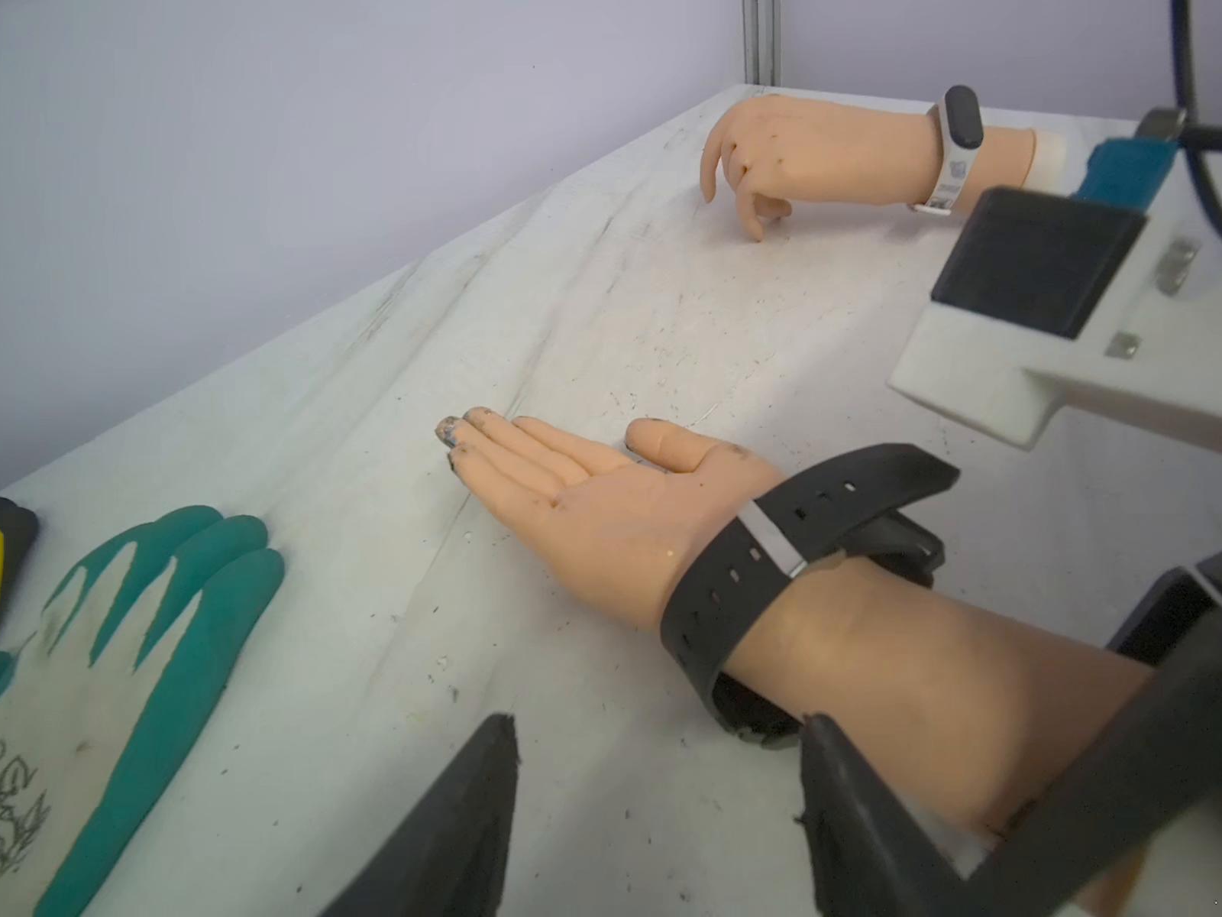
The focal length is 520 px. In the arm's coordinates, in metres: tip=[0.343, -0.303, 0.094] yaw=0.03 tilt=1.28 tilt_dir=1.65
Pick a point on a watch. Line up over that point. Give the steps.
Watch: pixel (766, 555)
Spot straight below the gripper: (712, 841)
Offset right in the image ≈ 0.024 m
Offset up in the image ≈ 0.040 m
Image right, in the arm's axes = (cos(yaw), sin(yaw)) = (cos(0.03), sin(0.03)) = (1.000, 0.030)
Image up, in the arm's axes = (-sin(yaw), cos(yaw)) = (-0.030, 1.000)
Move = offset right × image right + offset up × image up = 0.024 × (1.000, 0.030) + 0.040 × (-0.030, 1.000) = (0.023, 0.041) m
Goal = tip + move = (0.343, -0.303) + (0.023, 0.041) = (0.366, -0.262) m
Length of the move = √(0.023² + 0.041²) = 0.047 m
Lined up before the move (within 0.02 m)? 0.047 ≥ 0.02, so no
